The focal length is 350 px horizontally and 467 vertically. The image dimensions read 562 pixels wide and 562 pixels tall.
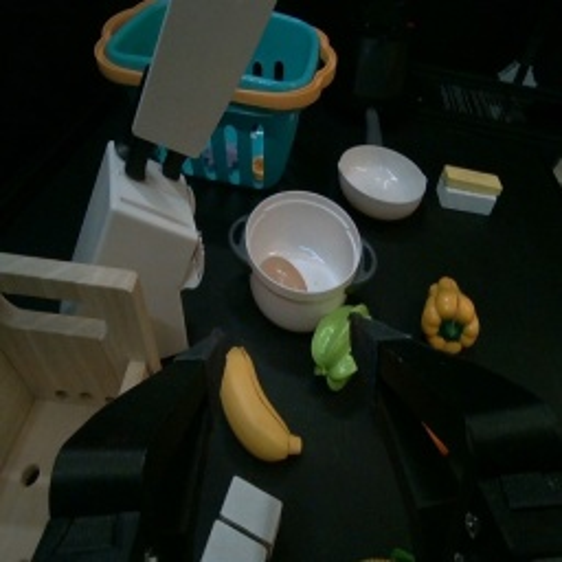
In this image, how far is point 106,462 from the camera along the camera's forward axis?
7.0cm

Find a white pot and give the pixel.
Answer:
(299, 255)

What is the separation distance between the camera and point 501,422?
73 mm

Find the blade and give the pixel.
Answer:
(203, 80)

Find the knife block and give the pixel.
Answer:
(141, 220)

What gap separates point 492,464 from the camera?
71 millimetres

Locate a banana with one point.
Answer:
[260,407]

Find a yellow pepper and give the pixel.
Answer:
(451,315)

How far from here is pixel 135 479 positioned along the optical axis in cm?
6.9

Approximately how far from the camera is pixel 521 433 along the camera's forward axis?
0.236ft

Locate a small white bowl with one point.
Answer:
(385, 181)

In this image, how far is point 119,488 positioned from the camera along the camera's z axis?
0.069 meters

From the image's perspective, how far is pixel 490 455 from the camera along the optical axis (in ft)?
0.234
